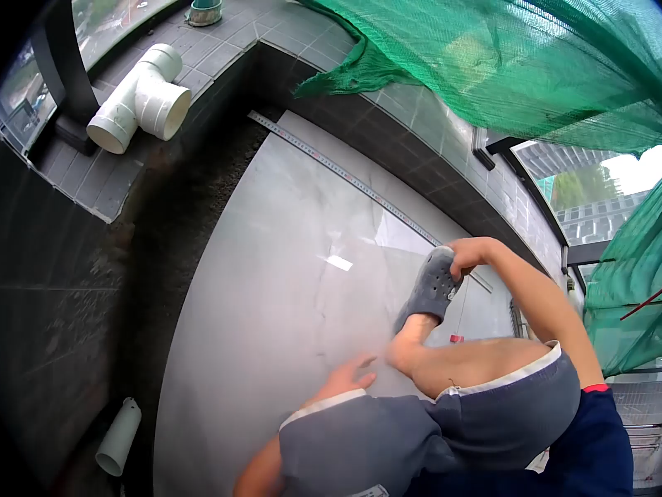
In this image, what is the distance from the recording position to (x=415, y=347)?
474 millimetres

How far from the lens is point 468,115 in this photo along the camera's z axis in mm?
535

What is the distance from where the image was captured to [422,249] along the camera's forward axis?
680mm

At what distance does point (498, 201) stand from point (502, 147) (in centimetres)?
17.0

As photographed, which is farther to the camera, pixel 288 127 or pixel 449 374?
pixel 288 127

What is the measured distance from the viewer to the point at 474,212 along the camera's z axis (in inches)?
27.15

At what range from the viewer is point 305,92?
497 mm

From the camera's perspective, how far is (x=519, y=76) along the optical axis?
35.7 cm

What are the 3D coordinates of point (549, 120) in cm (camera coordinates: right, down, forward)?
(52.8, -32.6, 39.2)

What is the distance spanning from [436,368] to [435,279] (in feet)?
0.748

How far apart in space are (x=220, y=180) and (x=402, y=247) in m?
0.479

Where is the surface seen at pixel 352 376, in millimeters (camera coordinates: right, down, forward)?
(35, 234, 426)

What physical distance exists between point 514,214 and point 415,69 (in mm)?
561

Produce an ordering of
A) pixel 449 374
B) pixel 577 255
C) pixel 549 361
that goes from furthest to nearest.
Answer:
pixel 577 255
pixel 449 374
pixel 549 361

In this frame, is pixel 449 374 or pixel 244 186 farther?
pixel 244 186

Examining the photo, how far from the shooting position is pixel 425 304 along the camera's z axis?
0.527 meters

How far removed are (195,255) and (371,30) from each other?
64.8cm

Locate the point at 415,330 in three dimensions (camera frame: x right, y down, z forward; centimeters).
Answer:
(18.4, 18.0, 51.8)

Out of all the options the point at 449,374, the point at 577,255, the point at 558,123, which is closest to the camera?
the point at 449,374

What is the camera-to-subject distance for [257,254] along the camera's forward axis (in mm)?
507

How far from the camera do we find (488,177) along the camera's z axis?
0.642 meters

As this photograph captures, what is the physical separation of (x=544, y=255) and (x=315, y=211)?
95.0 centimetres
